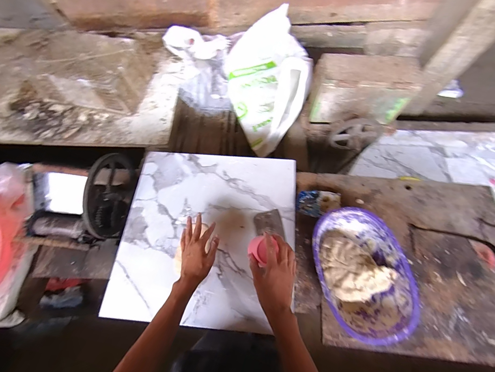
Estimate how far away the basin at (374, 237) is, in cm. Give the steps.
Opposite edges: (337, 209), (391, 344)
Real size ≈ 37.9 cm
Size in the image = sqrt((391 - 337)^2 + (344 - 209)^2) = 145 px
Focal length ≈ 230 px
Depth = focal length * real size / size in the image = 230 * 37.9 / 145 = 60.1 cm
